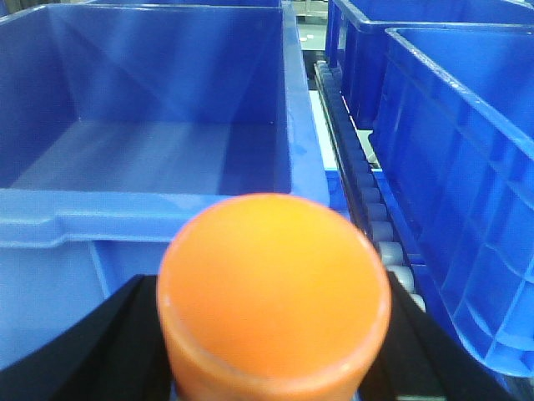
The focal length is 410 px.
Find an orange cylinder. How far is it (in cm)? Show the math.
Location: (274, 283)
Opposite edges: (157, 297), (390, 297)
Apparent size = 390 - 157 = 233 px
Physical size ≈ 4.4 cm
Depth = focal length × physical size / apparent size = 410 × 4.4 / 233 = 7.7 cm
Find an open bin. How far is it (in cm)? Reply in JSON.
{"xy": [150, 126], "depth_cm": 60.2}
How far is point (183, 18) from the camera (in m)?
0.54
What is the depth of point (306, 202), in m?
0.09
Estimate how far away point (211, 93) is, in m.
0.59
